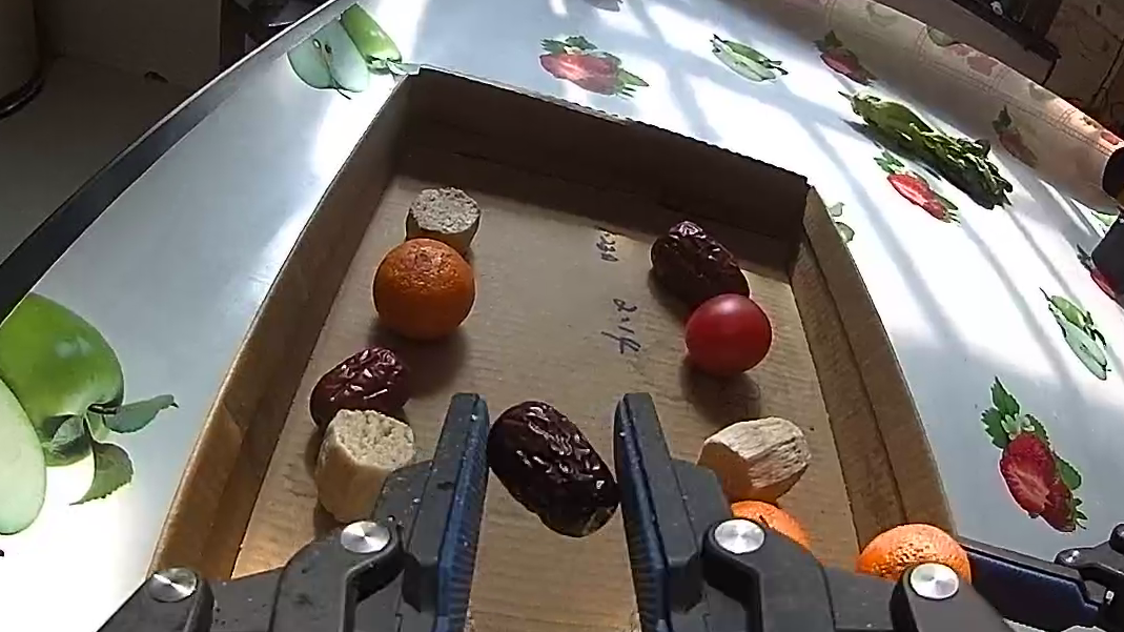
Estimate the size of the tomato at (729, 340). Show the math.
Real size: about 2.9 cm
Opposite edges: (729, 294), (729, 374)
Apparent size = 374 - 294 = 80 px
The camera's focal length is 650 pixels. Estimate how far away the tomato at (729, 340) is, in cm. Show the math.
Distance from the camera = focal length * real size / apparent size = 650 * 2.9 / 80 = 23.6 cm
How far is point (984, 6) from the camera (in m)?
1.16
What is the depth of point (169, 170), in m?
0.20
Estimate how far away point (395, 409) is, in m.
0.18
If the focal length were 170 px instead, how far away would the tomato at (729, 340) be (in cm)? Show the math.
Distance from the camera = focal length * real size / apparent size = 170 * 2.9 / 80 = 6.2 cm
